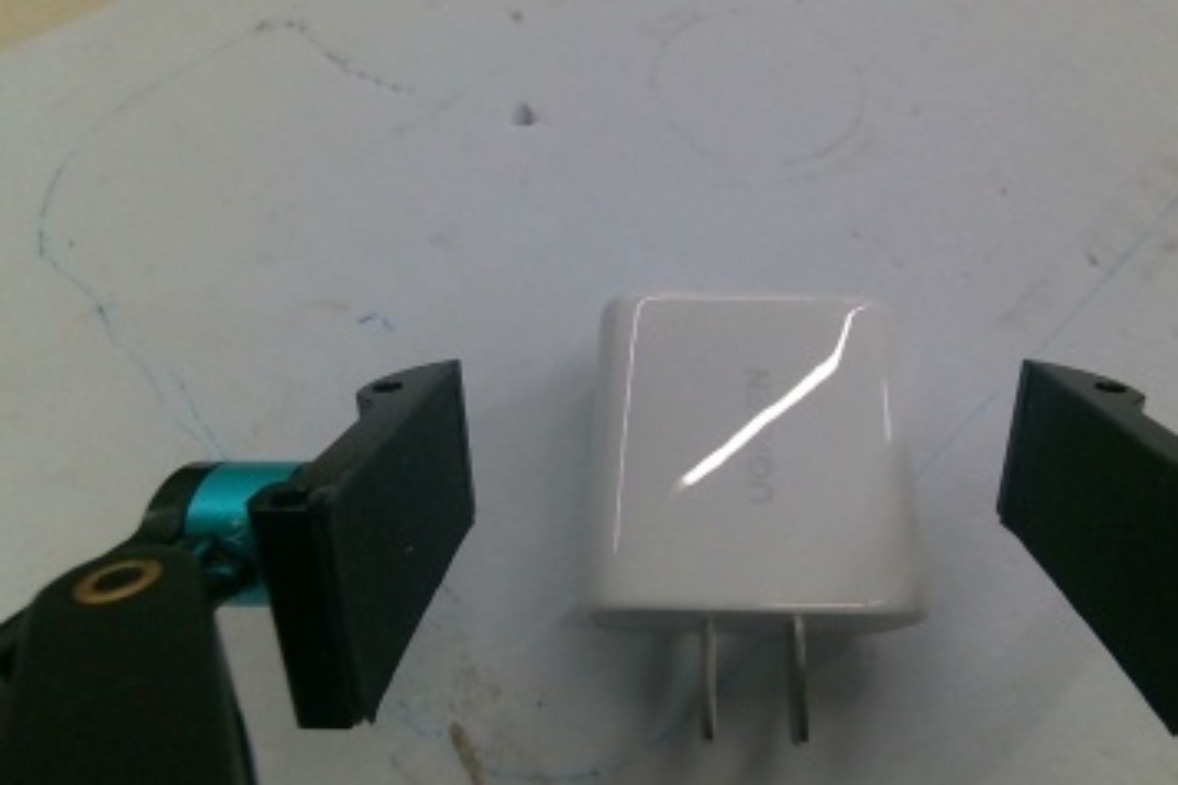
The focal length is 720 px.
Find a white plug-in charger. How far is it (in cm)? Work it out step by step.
Pixel: (753, 460)
Edges: (589, 517), (915, 517)
Apparent span = 915 - 589 = 326 px
Real span ~ 4.5 cm
Depth = focal length * real span / apparent span = 720 * 4.5 / 326 = 9.9 cm
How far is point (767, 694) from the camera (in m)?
0.109
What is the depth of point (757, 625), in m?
0.099
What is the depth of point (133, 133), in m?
0.151
